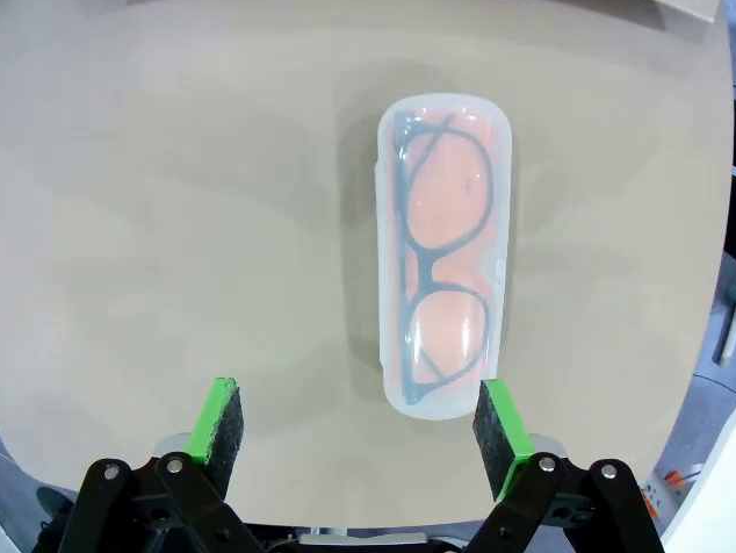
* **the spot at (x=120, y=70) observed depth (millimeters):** 184
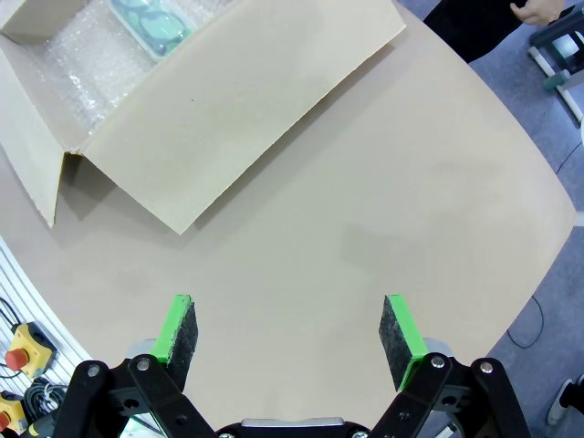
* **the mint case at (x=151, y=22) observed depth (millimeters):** 312
